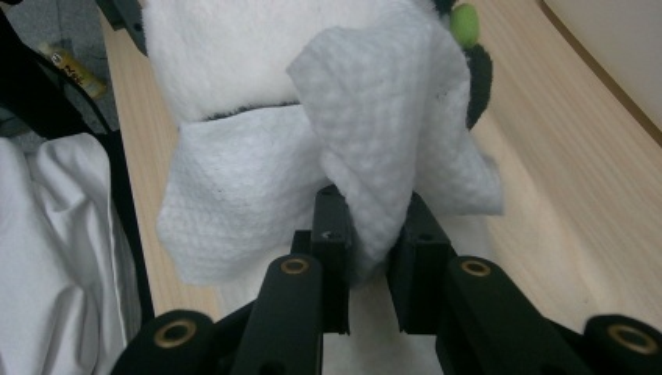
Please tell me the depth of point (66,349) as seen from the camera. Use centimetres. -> 24.9 centimetres
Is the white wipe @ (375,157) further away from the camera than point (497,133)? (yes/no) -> No
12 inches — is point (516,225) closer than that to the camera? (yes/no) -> Yes
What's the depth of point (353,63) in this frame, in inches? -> 2.8 inches
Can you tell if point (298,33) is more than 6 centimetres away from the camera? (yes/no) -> Yes
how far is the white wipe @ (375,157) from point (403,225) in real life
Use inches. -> 0.7 inches
